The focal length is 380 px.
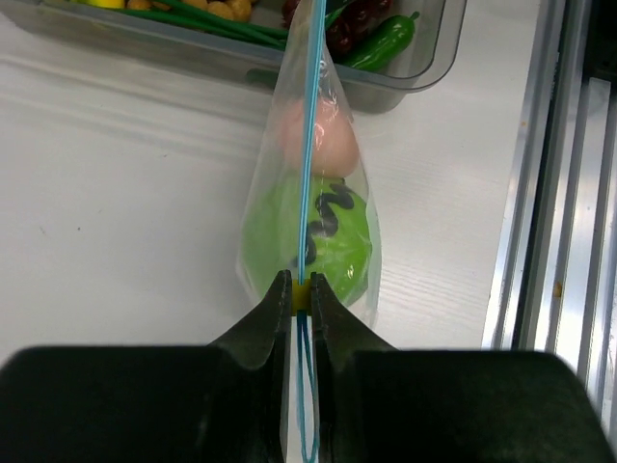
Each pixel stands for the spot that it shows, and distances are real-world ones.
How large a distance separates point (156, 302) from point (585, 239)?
1.267 feet

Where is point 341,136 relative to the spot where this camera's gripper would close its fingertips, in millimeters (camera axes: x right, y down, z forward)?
(20, -74, 59)

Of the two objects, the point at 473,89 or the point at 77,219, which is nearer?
the point at 77,219

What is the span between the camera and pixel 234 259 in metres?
0.324

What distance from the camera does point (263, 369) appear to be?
61 mm

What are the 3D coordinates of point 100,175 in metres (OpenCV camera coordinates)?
(-0.189, -0.054, 0.336)

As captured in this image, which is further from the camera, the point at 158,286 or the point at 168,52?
the point at 168,52

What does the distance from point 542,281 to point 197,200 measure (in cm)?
31.6

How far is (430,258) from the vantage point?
332mm

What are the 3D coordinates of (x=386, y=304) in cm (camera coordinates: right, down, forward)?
(6.5, 5.9, 32.1)

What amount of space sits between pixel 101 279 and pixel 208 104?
0.184m

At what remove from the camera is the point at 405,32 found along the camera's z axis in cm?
34.3

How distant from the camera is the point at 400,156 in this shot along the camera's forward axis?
0.352 m

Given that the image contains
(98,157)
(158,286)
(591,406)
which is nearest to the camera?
(591,406)

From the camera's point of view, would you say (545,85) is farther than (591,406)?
Yes

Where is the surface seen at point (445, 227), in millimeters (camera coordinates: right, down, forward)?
(123, -7, 339)

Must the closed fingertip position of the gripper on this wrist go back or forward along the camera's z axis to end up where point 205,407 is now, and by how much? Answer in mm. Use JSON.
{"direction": "back", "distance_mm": 114}

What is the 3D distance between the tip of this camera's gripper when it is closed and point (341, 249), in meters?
0.047

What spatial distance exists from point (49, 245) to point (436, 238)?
0.338 m

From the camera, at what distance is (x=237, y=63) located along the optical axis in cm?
32.1

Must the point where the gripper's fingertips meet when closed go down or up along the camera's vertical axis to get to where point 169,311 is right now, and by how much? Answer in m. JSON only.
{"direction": "down", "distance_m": 0.044}

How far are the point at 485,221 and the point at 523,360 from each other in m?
0.340

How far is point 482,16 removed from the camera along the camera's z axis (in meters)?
0.391

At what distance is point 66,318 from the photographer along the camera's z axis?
308mm

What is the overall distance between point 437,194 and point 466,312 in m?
0.108

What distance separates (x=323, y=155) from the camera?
0.203 metres

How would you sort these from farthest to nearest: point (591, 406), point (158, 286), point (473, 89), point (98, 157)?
point (473, 89)
point (98, 157)
point (158, 286)
point (591, 406)
